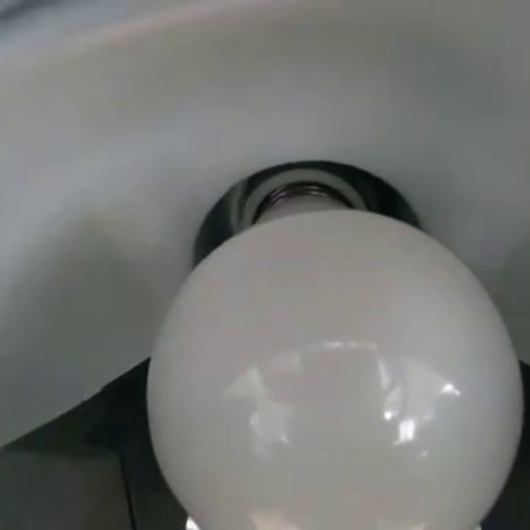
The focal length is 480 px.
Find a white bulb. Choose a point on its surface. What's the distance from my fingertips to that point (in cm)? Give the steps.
Where the fingertips would meet: pixel (324, 347), depth ≈ 10.9 cm
White bulb: pixel (336, 380), depth ≈ 5.8 cm
Forward = object depth − fingertip depth = 5.8 − 10.9 = -5.1 cm
Right of the fingertips ≈ -0.3 cm
Down from the fingertips ≈ -0.5 cm
Straight-line distance = √(forward² + right² + down²) = √((-5.1)² + (-0.3)² + (-0.5)²) = 5.1 cm
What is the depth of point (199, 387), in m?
0.062
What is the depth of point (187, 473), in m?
0.062
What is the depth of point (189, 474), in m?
0.062
